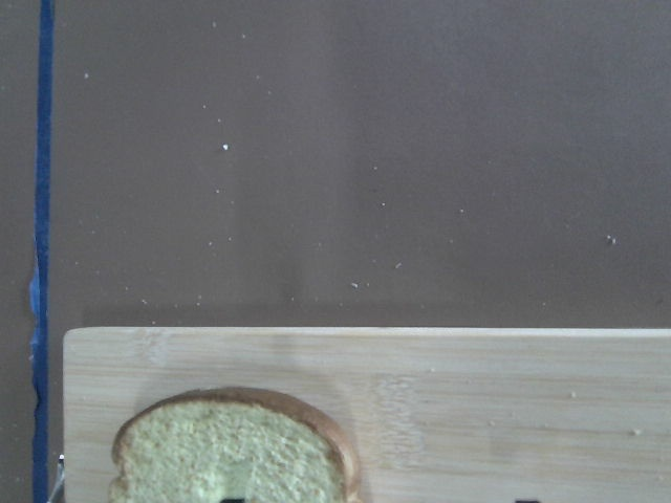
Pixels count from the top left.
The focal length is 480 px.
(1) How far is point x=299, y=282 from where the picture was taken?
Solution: 0.227 m
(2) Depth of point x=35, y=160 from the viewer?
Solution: 0.267 m
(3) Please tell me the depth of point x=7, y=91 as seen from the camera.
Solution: 0.273 m
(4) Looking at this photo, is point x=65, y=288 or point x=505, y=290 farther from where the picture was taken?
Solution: point x=65, y=288
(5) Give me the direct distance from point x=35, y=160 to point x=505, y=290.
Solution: 0.254 m
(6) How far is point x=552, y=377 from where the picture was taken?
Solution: 0.186 m
